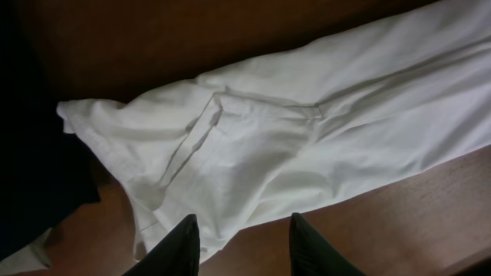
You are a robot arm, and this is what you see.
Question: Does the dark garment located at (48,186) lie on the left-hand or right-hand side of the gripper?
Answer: left

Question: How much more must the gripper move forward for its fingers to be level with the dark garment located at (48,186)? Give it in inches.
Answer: About 4.0 in.

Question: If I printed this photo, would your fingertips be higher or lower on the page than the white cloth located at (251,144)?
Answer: The fingertips are lower in the photo.

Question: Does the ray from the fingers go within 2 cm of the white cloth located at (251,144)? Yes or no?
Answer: no

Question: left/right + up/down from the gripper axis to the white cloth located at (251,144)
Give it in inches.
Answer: The sideways and vertical offset from the gripper's axis to the white cloth located at (251,144) is 0.2 in right and 1.9 in down.

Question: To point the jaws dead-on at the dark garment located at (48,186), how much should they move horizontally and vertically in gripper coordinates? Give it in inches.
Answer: Move the gripper 6.7 in left and 2.3 in down.

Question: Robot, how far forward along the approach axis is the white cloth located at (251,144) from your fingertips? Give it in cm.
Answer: Around 16.1 cm forward.

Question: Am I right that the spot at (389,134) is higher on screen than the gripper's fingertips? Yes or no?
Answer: Yes.

